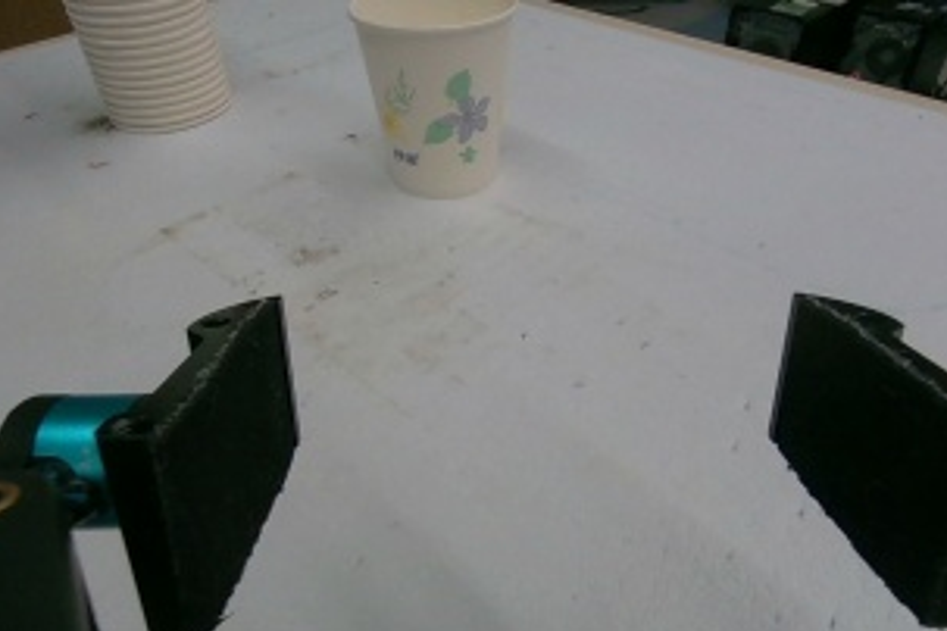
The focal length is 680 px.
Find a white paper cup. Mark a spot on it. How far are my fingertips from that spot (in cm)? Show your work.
Where the fingertips would meet: pixel (534, 413), depth ≈ 11.2 cm
White paper cup: pixel (432, 39), depth ≈ 27.0 cm
Forward = object depth - fingertip depth = 27.0 - 11.2 = 15.8 cm
Right of the fingertips ≈ -2.8 cm
Down from the fingertips ≈ -14.0 cm
Distance = sqrt(forward^2 + right^2 + down^2) = sqrt(15.8^2 + (-2.8)^2 + (-14.0)^2) = 21.3 cm
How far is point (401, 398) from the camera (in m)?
0.23
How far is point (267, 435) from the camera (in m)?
0.10
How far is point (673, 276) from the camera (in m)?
0.28
